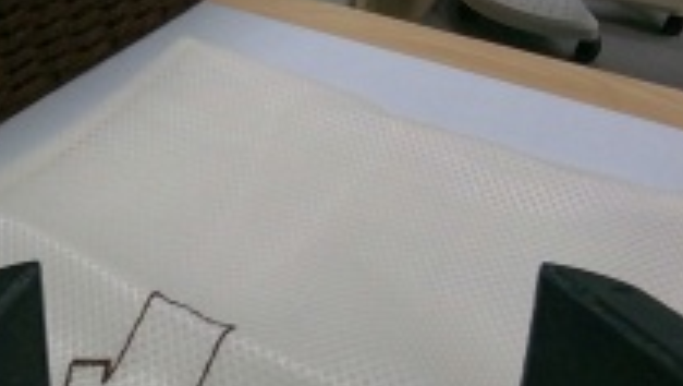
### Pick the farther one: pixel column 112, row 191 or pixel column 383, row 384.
Pixel column 112, row 191

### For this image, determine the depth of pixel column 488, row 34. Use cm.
About 188.7 centimetres

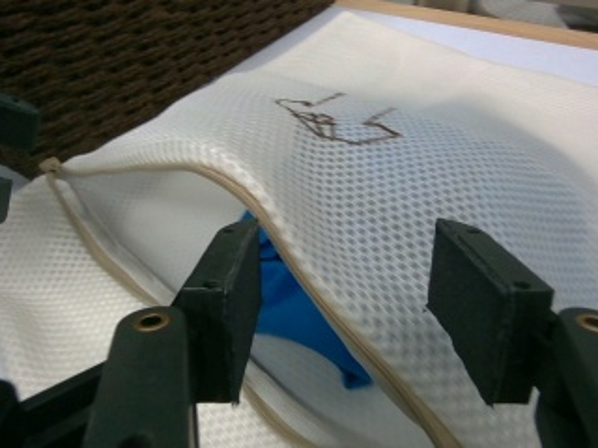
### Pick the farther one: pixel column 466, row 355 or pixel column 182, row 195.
Pixel column 182, row 195

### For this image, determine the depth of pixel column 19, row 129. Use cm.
About 18.6 centimetres

